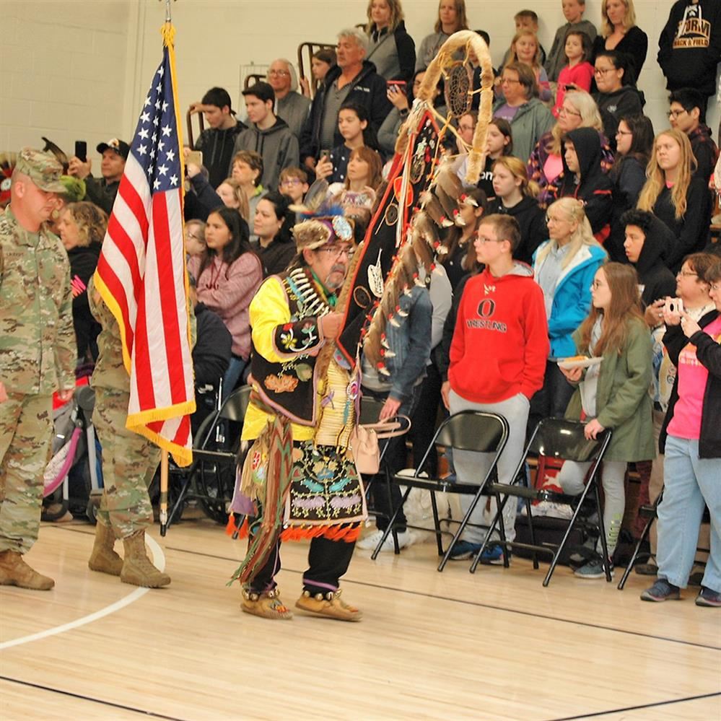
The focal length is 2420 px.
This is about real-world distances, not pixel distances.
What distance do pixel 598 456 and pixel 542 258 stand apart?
6.70ft

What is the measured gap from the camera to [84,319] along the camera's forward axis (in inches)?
582

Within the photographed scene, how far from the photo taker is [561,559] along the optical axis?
13.0m

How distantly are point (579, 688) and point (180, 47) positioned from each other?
695 inches

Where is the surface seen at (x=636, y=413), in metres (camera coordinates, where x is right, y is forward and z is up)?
(1.42, 12.40, -0.27)

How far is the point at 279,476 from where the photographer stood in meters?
9.40

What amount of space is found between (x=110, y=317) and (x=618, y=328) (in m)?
2.97

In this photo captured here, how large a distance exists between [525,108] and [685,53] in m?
1.43

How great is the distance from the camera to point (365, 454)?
964 cm

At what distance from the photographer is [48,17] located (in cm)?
2424

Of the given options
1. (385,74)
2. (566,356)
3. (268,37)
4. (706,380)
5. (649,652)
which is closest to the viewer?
(649,652)

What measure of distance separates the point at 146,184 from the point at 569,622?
9.12 ft

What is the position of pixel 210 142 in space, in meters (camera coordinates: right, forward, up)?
(-1.24, 20.03, 1.80)

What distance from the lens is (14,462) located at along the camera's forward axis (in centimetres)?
1023

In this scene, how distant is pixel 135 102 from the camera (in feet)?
83.2

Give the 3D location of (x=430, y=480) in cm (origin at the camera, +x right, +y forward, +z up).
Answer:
(36, 1243, -62)

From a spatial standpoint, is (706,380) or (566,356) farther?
(566,356)

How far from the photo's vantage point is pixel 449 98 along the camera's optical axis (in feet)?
28.1

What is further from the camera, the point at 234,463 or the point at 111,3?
the point at 111,3

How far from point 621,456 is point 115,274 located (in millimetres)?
3020

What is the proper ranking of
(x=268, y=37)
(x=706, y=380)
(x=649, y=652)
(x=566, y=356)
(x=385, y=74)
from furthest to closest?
(x=268, y=37), (x=385, y=74), (x=566, y=356), (x=706, y=380), (x=649, y=652)

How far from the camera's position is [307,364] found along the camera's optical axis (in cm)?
943
